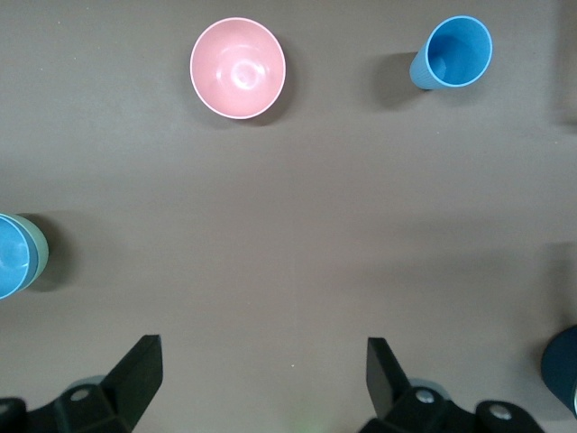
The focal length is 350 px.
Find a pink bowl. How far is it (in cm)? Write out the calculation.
Location: (237, 59)
Edges: (203, 33), (272, 102)
Span in pixels = √((272 - 203)² + (102 - 33)²) = 98 px
Physical span ≈ 13.2 cm
Depth = focal length · physical span / span in pixels = 350 · 13.2 / 98 = 47.1 cm
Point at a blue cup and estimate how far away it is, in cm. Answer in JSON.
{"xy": [453, 59], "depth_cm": 50.2}
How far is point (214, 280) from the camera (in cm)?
60.0
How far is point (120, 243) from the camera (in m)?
0.592
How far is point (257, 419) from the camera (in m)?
0.650
